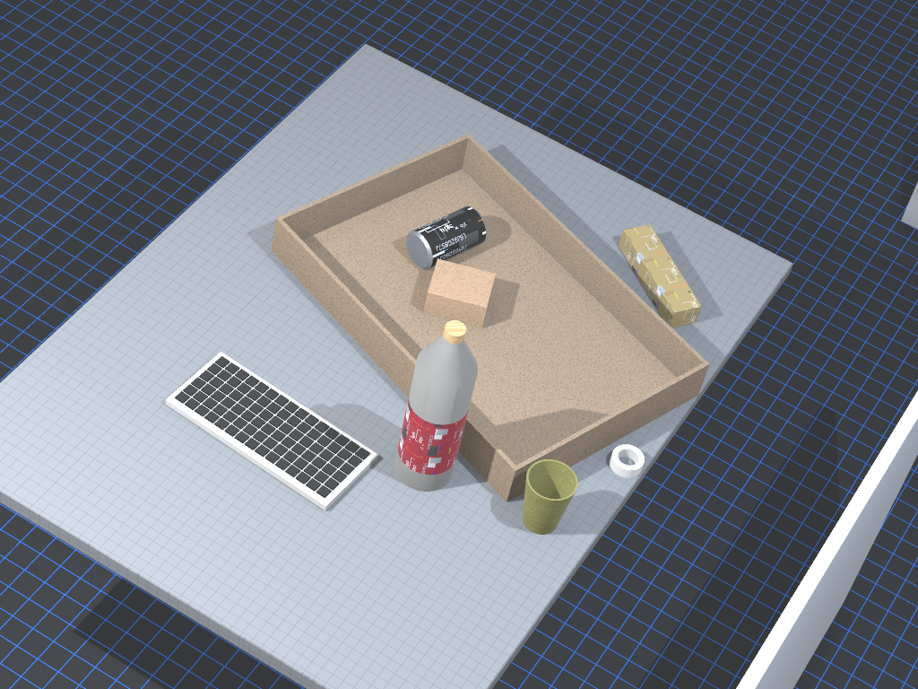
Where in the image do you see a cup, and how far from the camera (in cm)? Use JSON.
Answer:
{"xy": [547, 494], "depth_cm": 311.2}

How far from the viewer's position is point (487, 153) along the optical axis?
11.557 ft

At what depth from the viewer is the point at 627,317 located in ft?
11.109

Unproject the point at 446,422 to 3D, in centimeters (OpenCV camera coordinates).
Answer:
(-1.9, 11.2, 300.3)

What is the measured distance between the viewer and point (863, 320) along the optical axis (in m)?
4.547

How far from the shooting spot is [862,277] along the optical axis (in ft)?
15.215

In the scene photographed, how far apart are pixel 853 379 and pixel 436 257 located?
1.367 metres

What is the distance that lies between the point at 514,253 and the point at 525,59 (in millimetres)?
1570

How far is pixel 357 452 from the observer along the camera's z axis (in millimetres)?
3125

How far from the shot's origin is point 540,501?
9.942 feet

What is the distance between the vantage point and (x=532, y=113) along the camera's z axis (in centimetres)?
483.2

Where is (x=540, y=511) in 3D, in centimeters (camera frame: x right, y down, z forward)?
(11.7, 24.2, 304.9)

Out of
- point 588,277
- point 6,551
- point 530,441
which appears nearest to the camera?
point 530,441

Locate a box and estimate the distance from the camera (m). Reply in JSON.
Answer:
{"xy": [660, 276], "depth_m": 3.441}

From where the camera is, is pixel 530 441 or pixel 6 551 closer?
pixel 530 441

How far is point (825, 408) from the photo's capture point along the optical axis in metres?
4.356

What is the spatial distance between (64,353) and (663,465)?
143.0 centimetres

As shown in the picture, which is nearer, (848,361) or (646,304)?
(646,304)

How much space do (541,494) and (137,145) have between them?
1.784 meters
